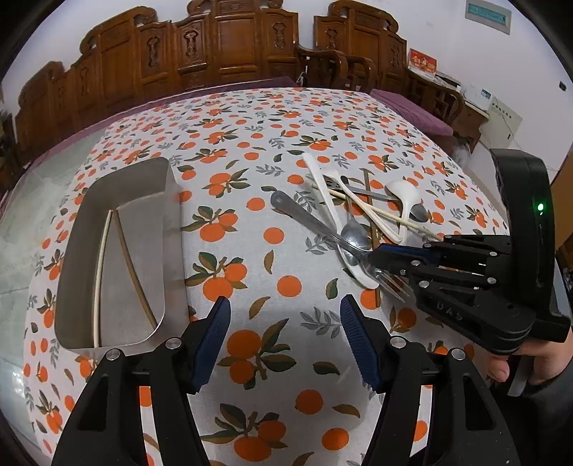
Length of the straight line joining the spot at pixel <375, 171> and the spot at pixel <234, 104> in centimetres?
My estimate is 37.6 cm.
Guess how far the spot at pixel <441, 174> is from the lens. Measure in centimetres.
The depth is 33.5 cm.
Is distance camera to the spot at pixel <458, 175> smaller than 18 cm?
nope
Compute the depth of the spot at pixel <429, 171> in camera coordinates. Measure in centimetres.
Approximately 33.3 cm.
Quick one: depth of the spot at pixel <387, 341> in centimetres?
Estimated at 7.6 cm.
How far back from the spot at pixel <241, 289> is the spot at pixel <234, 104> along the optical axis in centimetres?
Approximately 25.9 cm.
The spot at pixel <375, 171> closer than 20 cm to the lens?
nope
